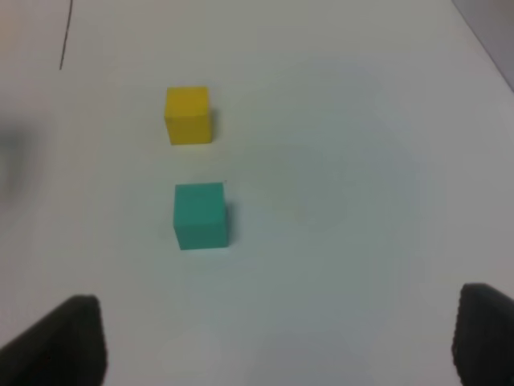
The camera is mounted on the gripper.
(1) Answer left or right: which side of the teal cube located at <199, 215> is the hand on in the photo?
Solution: right
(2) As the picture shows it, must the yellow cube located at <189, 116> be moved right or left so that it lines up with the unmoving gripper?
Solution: right
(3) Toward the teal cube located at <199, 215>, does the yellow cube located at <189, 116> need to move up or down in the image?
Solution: down
